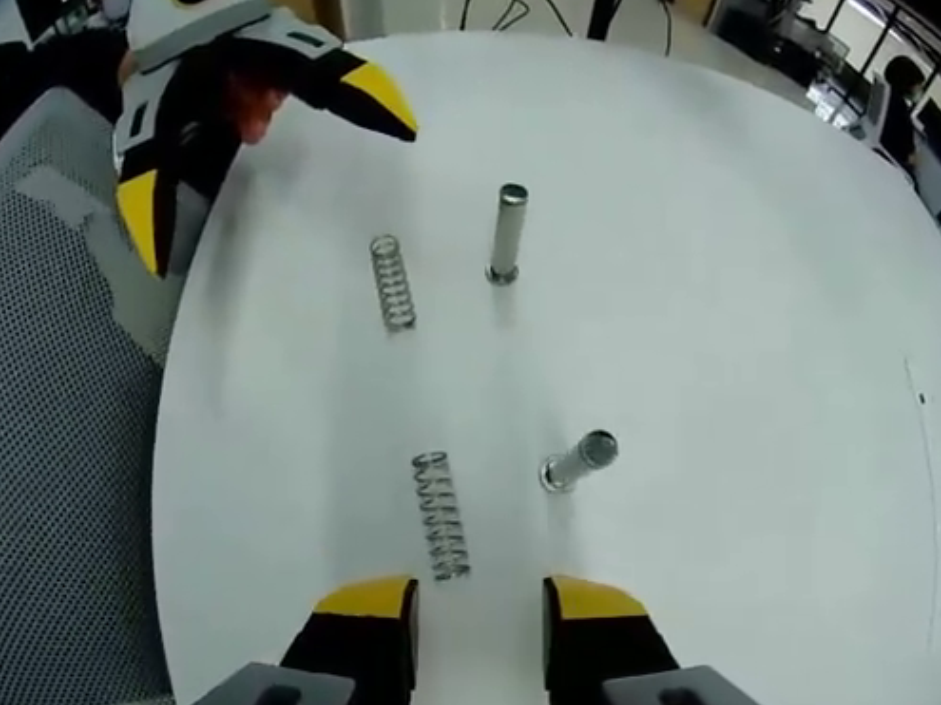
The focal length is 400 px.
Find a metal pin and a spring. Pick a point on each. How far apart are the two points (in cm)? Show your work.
Metal pin: at (512, 202), depth ~ 14.5 cm
Spring: at (432, 468), depth ~ 17.0 cm
Gap in the image plane ~ 11.2 cm
Depth gap = 17.0 - 14.5 = 2.5 cm
Straight-line distance = sqrt(gap in the image plane**2 + depth gap**2) = sqrt(11.2**2 + 2.5**2) = 11.5 cm
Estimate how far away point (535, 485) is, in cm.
16.8
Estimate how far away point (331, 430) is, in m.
0.175
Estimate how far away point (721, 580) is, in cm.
15.2
